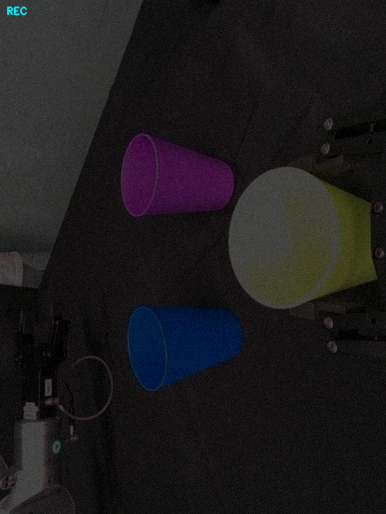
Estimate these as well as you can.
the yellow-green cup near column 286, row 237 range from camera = 0.19 m
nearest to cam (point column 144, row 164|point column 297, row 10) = point column 297, row 10
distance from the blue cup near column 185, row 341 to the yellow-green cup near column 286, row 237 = 0.11 m
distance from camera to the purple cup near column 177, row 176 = 0.26 m
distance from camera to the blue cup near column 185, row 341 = 0.25 m
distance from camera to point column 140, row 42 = 0.44 m
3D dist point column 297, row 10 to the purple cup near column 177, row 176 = 0.15 m
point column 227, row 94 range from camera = 0.31 m
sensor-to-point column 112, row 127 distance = 0.51 m
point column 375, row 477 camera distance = 0.20 m
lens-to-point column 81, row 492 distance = 0.66 m
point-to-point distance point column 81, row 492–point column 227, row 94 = 0.74 m
